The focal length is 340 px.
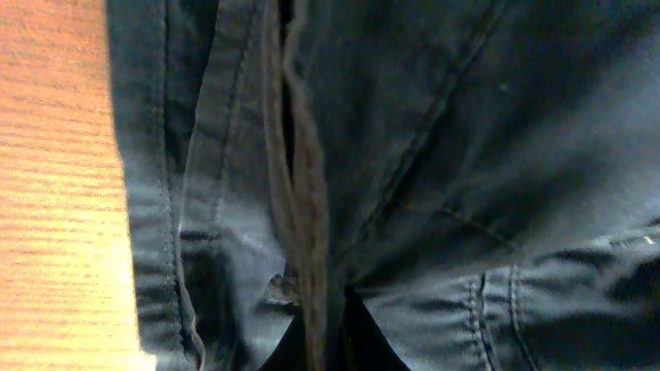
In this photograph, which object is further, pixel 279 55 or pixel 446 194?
pixel 446 194

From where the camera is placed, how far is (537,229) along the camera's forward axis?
0.447 feet

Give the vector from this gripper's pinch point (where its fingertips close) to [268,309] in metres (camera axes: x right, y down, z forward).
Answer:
(-0.024, 0.014, 0.033)

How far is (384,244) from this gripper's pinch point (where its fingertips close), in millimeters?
40

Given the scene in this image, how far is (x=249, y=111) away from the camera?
0.107 metres

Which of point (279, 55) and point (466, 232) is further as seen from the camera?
point (466, 232)

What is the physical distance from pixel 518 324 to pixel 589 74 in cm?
10.9

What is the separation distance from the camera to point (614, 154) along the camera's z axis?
13.4 centimetres

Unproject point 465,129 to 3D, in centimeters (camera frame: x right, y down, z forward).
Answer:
(4.9, -2.1, 12.4)

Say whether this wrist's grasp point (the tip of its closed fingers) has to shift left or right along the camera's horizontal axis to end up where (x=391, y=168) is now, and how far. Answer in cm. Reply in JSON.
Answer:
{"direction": "right", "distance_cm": 2.3}

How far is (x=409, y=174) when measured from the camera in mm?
125

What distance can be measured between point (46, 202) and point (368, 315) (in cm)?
11.2

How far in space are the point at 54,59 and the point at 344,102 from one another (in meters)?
0.089

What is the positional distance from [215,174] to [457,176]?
0.290 feet

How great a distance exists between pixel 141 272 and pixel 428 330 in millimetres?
116

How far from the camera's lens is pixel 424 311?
5.53 inches

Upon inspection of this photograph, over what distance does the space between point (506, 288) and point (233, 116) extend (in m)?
0.131

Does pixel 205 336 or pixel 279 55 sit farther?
pixel 205 336

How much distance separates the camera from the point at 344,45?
110mm

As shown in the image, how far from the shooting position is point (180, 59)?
4.00 inches

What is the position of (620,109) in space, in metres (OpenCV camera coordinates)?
(0.111, -0.030, 0.128)

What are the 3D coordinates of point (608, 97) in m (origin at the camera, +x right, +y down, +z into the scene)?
(0.105, -0.034, 0.126)

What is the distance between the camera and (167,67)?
0.333 ft

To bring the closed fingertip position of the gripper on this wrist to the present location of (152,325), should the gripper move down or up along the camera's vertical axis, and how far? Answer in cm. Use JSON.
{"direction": "down", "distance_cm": 2.0}

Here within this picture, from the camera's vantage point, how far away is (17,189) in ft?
0.353
